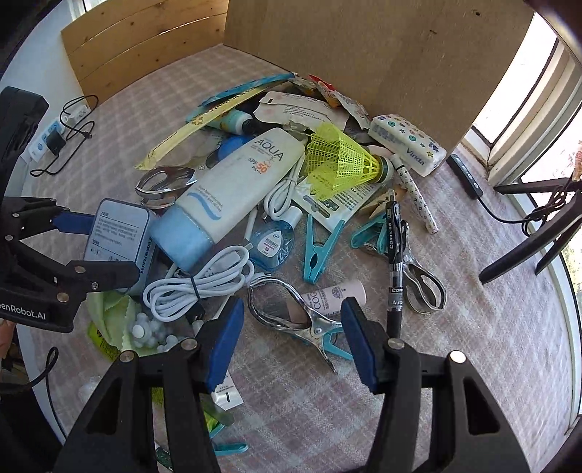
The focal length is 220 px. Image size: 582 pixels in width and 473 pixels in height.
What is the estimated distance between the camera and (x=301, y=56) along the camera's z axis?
25.7 cm

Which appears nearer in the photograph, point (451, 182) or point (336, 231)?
point (336, 231)

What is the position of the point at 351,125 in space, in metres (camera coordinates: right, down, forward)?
(0.065, -0.127, 0.214)

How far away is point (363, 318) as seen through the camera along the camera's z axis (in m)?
0.094

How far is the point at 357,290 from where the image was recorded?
14.8 centimetres

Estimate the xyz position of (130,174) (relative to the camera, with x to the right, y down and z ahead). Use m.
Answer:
(-0.193, -0.081, 0.208)

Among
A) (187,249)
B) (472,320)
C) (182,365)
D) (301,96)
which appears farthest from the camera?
(301,96)

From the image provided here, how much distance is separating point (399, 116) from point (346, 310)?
216 mm

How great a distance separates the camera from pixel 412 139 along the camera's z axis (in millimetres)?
172

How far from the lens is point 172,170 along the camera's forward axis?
0.568ft

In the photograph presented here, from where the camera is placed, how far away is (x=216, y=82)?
0.930ft

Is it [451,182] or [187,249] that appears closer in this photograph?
[187,249]

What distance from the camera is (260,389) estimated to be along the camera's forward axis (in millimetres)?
137

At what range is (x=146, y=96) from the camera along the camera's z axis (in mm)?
280

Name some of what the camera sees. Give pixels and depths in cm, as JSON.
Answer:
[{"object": "shiny metal clip", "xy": [294, 317], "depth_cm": 14.7}]

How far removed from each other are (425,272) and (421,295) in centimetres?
2.0

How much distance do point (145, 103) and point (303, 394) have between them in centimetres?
45.9

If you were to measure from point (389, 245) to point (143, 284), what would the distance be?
186 mm
